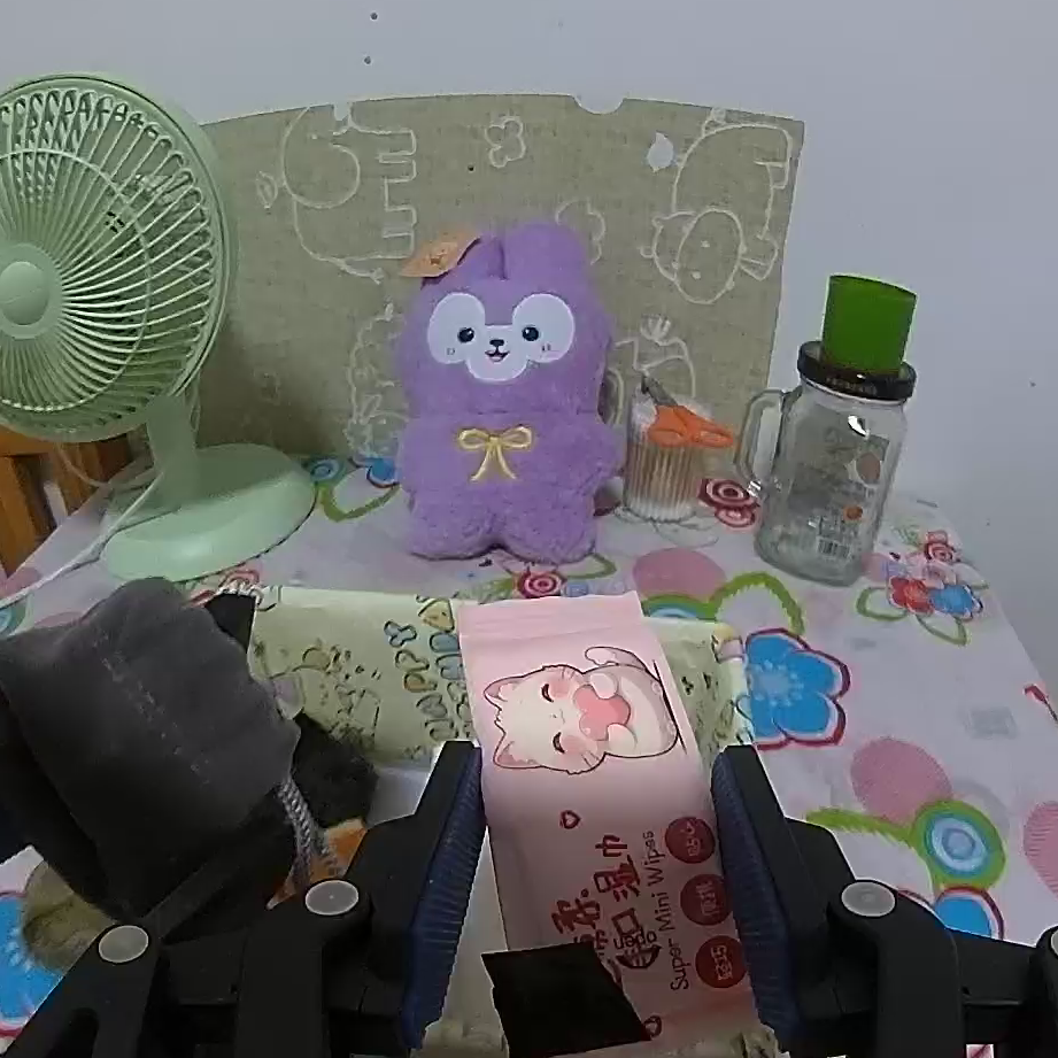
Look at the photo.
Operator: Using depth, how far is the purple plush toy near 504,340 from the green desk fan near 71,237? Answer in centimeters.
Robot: ~26.1 centimeters
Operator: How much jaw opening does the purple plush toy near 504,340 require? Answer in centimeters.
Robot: ~12.0 centimeters
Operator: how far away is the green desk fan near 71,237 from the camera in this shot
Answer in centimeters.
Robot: ~24.1 centimeters
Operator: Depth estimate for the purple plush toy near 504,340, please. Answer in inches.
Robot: ~16.0 inches
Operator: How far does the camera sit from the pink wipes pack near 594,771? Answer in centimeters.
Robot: ~11.8 centimeters
